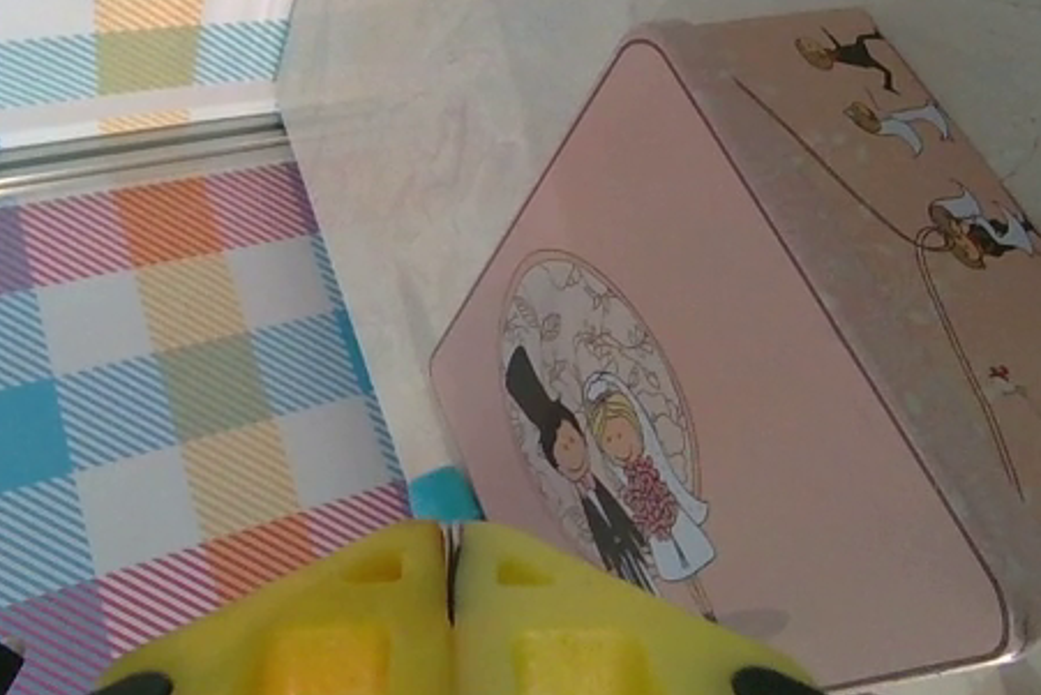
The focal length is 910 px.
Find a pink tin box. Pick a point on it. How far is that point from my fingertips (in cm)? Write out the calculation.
Where the fingertips would meet: pixel (449, 573), depth ≈ 9.3 cm
Pink tin box: pixel (772, 361), depth ≈ 23.4 cm
Forward = object depth - fingertip depth = 23.4 - 9.3 = 14.1 cm
Right of the fingertips ≈ 8.6 cm
Down from the fingertips ≈ -0.2 cm
Distance = sqrt(forward^2 + right^2 + down^2) = sqrt(14.1^2 + 8.6^2 + (-0.2)^2) = 16.5 cm
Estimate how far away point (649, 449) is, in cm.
29.0
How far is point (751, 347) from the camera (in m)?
0.240
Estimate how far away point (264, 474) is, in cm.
80.2
